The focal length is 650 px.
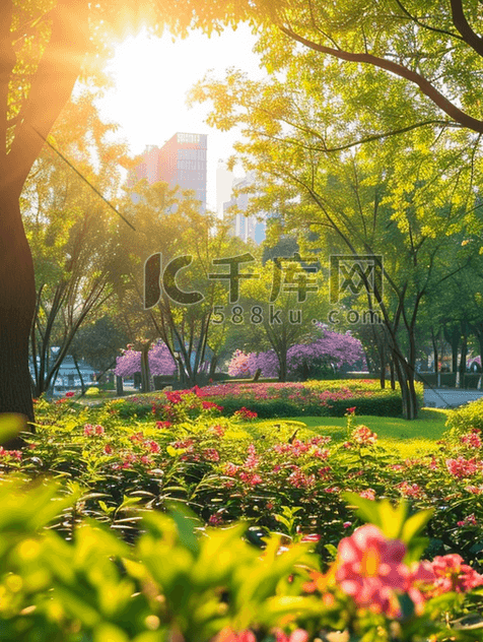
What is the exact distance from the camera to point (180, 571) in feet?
3.15

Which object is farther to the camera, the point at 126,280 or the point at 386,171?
the point at 126,280

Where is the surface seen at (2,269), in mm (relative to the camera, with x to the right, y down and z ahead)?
(-2270, -494, 6276)

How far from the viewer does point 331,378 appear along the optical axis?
4058 cm

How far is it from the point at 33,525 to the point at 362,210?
20.8 m

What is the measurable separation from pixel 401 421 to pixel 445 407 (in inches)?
378

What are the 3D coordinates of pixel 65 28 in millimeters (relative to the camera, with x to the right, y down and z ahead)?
(-1561, -2592, 5721)

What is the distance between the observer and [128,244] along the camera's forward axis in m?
27.1

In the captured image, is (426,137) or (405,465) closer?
(405,465)

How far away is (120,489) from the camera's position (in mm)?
4035

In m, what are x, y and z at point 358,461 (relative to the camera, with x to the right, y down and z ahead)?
(0.82, 0.98, 4.63)

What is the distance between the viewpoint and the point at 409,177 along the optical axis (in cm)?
1255

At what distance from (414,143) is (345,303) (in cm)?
2735

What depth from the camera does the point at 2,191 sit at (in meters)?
6.22

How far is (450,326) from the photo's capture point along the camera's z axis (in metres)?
46.2

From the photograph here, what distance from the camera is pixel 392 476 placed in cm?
437

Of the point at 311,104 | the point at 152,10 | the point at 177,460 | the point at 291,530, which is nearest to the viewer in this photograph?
the point at 291,530

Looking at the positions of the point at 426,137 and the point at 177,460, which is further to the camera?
the point at 426,137

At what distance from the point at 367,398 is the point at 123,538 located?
60.3ft

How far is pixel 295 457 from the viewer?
4.51 meters

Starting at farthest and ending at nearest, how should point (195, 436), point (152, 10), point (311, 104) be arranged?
point (311, 104) > point (152, 10) > point (195, 436)

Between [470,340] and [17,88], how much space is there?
46.3 m

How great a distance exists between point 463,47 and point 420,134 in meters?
1.56
